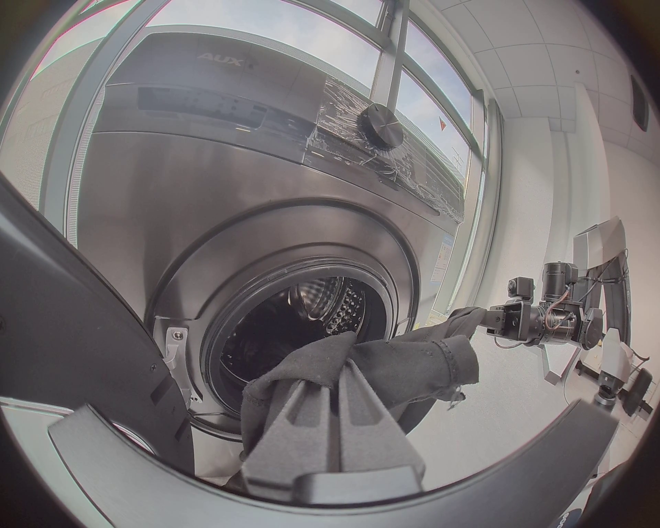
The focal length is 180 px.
Operator: Which object has the greater depth, the surface at 448,297 or the surface at 256,226?
Robot: the surface at 448,297
Operator: Where along the depth axis is the surface at 224,299, counting from the camera?
Robot: 161 millimeters
Operator: At what distance from the camera does the surface at 315,140 appear?
Robot: 146 millimeters
Operator: At what distance from the camera does the surface at 251,146 appear?
Robot: 127 millimeters
